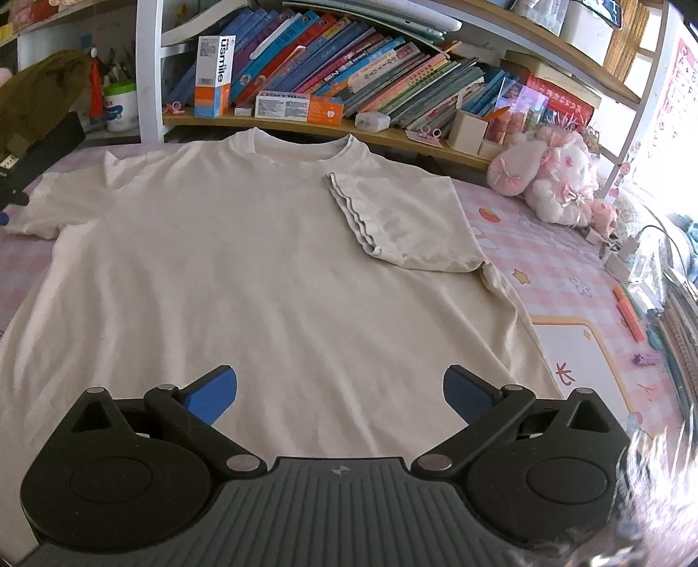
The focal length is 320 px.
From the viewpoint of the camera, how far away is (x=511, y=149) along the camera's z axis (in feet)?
1.600

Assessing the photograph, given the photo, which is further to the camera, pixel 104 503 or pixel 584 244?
pixel 584 244

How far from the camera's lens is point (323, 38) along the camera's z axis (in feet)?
1.419

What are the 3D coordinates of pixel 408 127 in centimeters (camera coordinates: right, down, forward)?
(13.4, -30.5, 54.7)

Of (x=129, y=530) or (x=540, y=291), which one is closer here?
(x=129, y=530)

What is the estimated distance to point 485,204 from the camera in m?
0.480

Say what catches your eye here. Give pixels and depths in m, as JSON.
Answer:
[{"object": "pink checked tablecloth", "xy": [563, 261], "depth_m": 0.408}, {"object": "cream T-shirt", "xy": [244, 270], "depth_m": 0.279}]

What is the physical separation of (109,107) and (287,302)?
0.571 meters

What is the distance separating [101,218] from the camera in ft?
0.982

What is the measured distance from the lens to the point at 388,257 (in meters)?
0.314

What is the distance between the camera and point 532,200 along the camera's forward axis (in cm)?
49.0

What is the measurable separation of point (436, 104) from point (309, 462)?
624mm

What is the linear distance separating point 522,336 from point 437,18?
1.460 feet

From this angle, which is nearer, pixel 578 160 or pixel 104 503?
pixel 104 503

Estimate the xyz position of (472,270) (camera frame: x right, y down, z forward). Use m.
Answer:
(0.139, -0.020, 0.316)

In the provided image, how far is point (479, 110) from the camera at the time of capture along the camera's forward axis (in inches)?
20.32

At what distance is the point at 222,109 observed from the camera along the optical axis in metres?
0.469

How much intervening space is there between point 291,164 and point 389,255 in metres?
0.224
